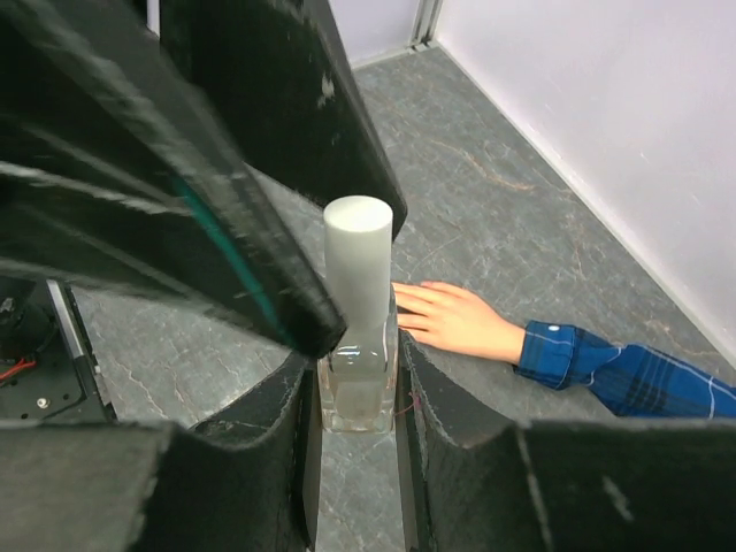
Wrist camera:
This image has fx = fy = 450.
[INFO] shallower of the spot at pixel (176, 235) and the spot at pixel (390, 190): the spot at pixel (176, 235)
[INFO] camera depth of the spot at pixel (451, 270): 24.0 inches
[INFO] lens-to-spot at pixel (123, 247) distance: 3.2 inches
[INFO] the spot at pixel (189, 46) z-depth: 4.4 inches
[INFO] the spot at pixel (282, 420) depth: 3.2 inches
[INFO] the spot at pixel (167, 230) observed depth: 3.0 inches
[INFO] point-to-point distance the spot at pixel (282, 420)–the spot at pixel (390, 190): 2.5 inches
